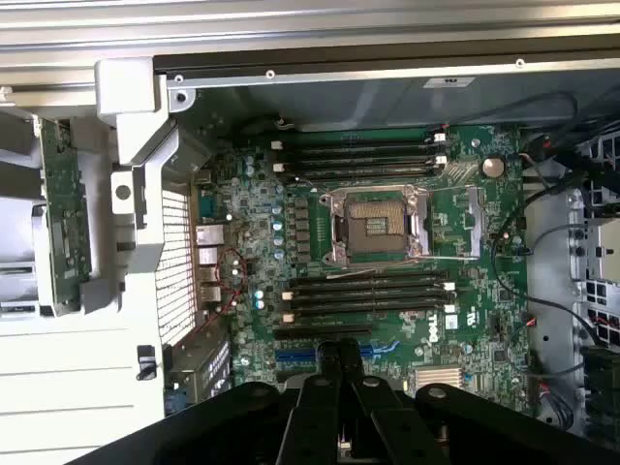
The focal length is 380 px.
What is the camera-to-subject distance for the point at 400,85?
0.24 metres

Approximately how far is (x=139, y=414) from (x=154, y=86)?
181 mm

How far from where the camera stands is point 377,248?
1.170 ft

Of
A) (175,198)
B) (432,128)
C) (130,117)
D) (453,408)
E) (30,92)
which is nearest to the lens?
(453,408)

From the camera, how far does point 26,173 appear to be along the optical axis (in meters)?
0.34

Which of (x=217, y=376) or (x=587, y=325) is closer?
(x=217, y=376)

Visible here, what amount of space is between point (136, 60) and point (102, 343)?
0.29 meters

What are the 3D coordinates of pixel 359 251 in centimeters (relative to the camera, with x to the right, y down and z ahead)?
(4.7, 1.4, 35.7)

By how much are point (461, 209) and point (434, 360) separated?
0.15m

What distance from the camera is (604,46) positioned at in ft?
0.68

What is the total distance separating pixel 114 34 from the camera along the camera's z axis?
37.4 centimetres

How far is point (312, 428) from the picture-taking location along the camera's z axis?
0.08 metres

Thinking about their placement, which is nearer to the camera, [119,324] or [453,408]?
[453,408]

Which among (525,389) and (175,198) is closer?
(175,198)

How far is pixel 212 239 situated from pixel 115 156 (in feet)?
0.47

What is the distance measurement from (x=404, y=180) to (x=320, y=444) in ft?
1.02

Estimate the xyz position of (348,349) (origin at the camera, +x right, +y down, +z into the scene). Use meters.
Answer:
(0.014, 0.042, 0.141)

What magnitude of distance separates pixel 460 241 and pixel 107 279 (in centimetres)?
34.2

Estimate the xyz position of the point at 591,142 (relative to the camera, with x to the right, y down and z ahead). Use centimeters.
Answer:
(25.4, -8.5, 33.9)

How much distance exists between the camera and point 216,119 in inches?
11.19

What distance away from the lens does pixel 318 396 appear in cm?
9.8

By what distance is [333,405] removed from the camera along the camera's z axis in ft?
0.30

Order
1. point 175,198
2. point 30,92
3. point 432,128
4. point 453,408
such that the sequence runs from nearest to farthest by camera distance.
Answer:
1. point 453,408
2. point 175,198
3. point 432,128
4. point 30,92
